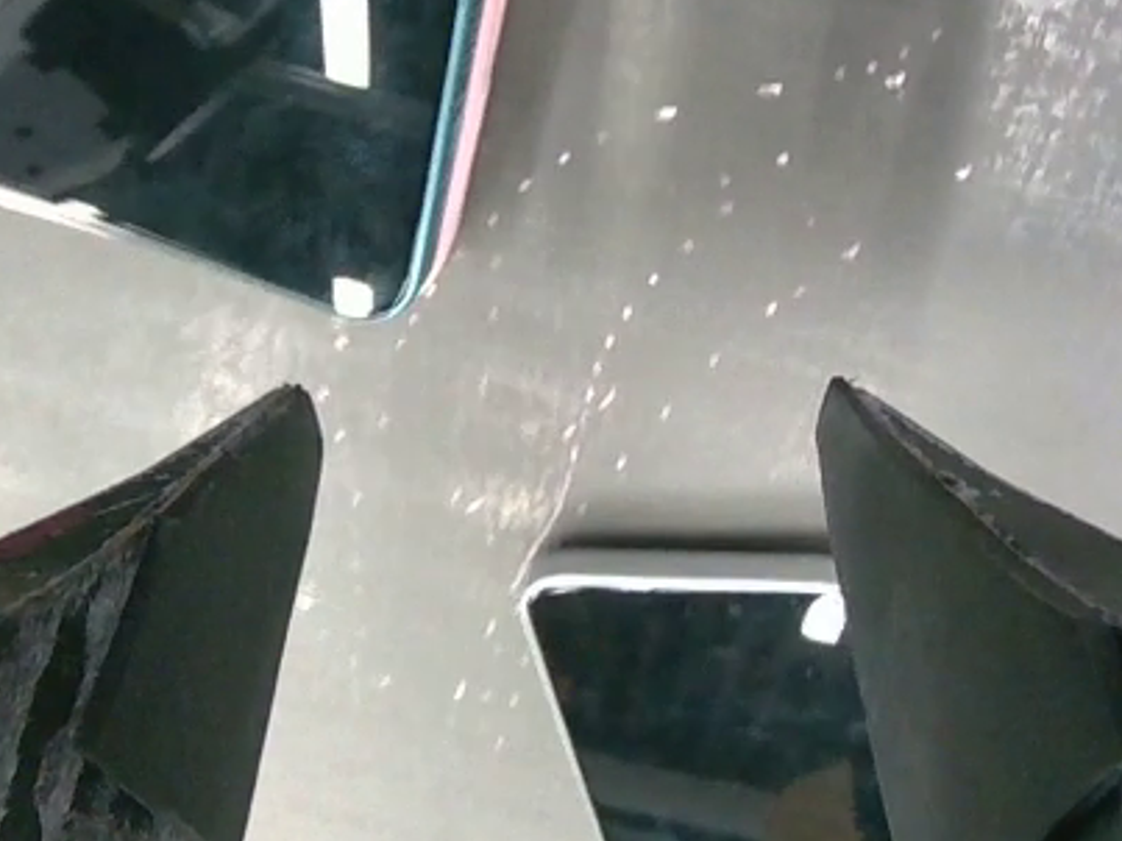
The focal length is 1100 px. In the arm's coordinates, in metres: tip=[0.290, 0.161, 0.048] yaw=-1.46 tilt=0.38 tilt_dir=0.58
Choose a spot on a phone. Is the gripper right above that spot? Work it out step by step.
Phone: pixel (243, 76)
Going straight down, the gripper lands at: (613, 271)
Gap right in the picture ≈ -0.050 m
Gap up in the picture ≈ 0.036 m
Picture right, in the arm's axes = (cos(yaw), sin(yaw)) = (cos(-1.46), sin(-1.46)) = (0.111, -0.994)
Picture up, in the arm's axes = (-sin(yaw), cos(yaw)) = (0.994, 0.111)
Move = gap right × picture right + gap up × picture up = -0.050 × (0.111, -0.994) + 0.036 × (0.994, 0.111) = (0.030, 0.054) m
New position = tip + move = (0.290, 0.161) + (0.030, 0.054) = (0.320, 0.215) m
Length of the move = √(0.030² + 0.054²) = 0.062 m
Lined up (within 0.02 m)? 0.062 ≥ 0.02, so no
